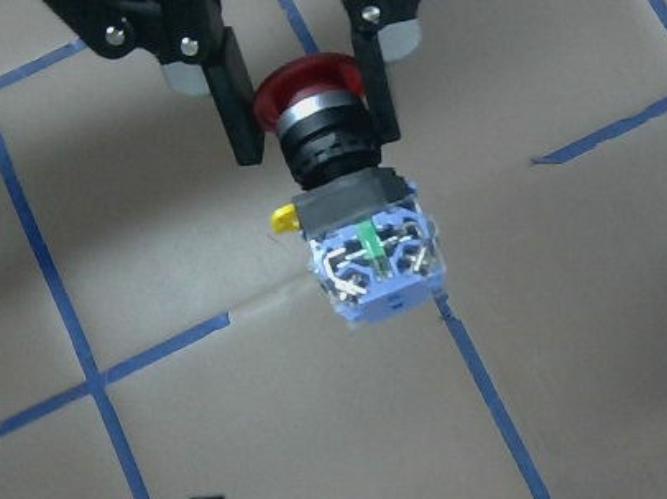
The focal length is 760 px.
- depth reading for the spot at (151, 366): 540 millimeters
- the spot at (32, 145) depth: 582 millimeters
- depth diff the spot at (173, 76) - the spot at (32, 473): -295 millimeters
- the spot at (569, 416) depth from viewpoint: 494 millimeters
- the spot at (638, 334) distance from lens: 496 millimeters
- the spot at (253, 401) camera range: 526 millimeters
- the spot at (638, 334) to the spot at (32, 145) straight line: 453 millimeters
